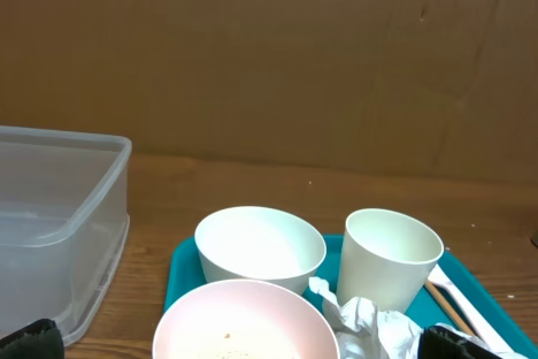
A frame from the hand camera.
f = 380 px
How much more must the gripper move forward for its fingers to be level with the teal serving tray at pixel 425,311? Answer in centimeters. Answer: Estimated 19.7 cm.
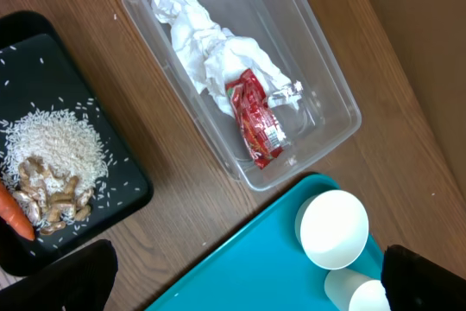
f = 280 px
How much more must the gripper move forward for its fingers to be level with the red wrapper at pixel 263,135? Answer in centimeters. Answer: Estimated 31.2 cm.
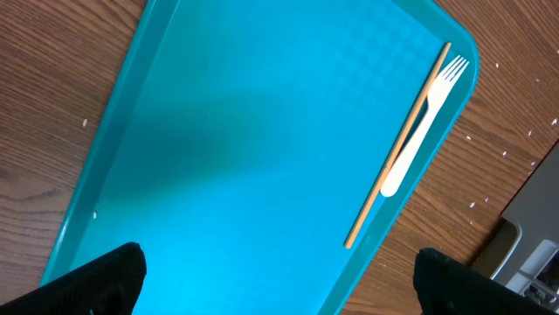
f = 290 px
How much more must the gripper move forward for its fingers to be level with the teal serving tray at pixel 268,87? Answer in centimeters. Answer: Estimated 18.3 cm.
